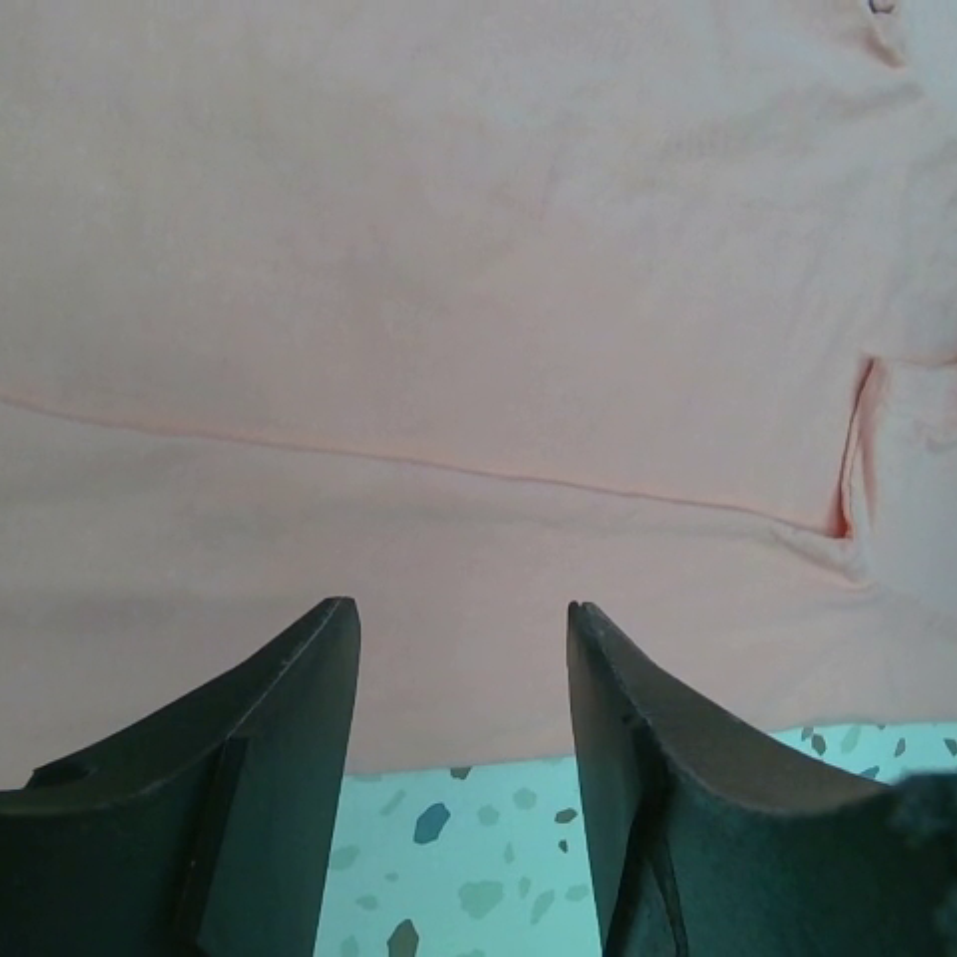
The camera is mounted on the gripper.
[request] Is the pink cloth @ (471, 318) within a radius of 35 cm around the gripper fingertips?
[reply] yep
